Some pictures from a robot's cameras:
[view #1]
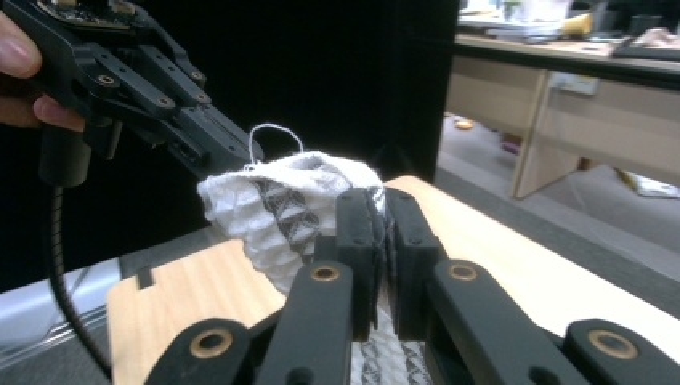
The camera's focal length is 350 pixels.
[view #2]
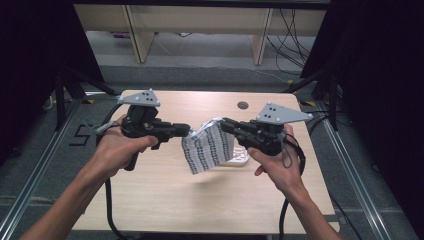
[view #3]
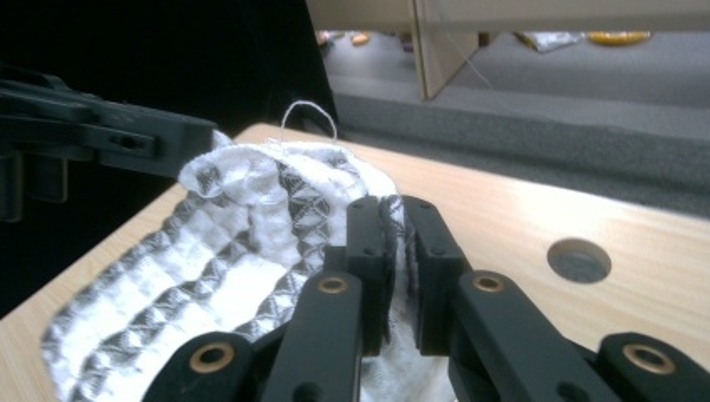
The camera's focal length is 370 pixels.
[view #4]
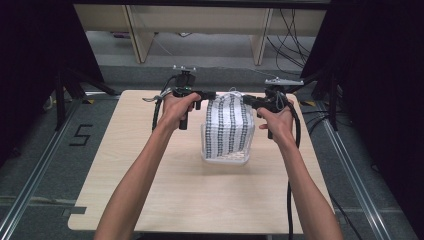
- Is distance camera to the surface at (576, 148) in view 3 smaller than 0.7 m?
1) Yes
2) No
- 2)
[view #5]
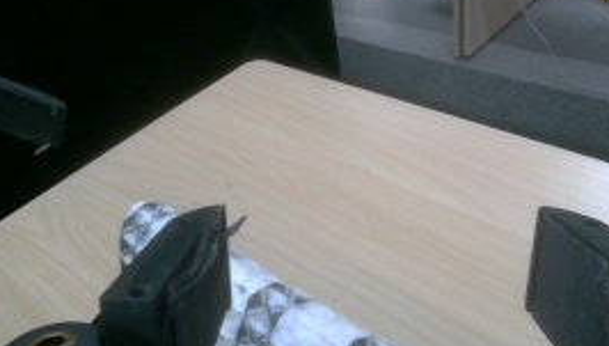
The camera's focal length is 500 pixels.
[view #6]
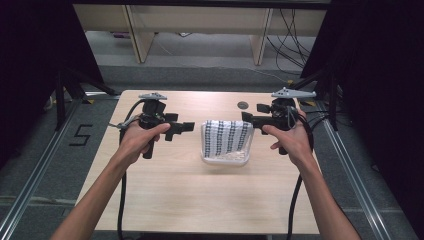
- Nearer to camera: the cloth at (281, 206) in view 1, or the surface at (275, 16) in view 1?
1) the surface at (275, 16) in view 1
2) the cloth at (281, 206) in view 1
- 2)
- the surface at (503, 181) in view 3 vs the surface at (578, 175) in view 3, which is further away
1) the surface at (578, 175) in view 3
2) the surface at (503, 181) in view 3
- 1)
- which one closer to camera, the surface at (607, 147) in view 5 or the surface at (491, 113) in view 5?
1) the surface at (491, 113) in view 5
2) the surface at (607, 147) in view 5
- 2)
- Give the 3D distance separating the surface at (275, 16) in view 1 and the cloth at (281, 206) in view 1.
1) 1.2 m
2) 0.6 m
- 1)
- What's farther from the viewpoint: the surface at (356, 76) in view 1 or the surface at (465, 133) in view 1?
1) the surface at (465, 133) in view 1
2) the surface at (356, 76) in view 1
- 1)
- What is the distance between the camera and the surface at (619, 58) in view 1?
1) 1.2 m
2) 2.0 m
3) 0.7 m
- 1)
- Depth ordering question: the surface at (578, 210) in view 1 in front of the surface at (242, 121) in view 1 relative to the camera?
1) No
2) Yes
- 1)
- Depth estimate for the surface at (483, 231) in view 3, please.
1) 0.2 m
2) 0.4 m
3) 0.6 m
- 2)
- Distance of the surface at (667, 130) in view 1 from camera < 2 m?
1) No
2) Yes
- 2)
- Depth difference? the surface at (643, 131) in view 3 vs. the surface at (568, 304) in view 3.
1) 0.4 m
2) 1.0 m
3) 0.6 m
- 2)
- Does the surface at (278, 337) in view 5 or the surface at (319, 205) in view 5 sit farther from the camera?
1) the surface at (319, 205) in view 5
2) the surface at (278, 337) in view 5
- 1)
